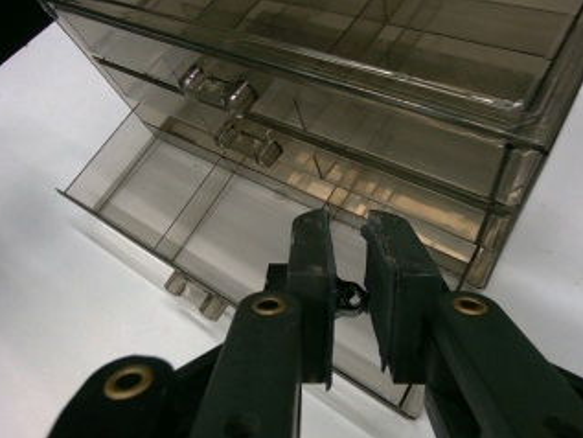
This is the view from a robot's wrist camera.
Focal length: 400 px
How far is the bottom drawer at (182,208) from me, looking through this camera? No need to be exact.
23 centimetres

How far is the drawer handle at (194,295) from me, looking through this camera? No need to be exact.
20 centimetres

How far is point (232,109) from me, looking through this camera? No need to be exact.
15 centimetres

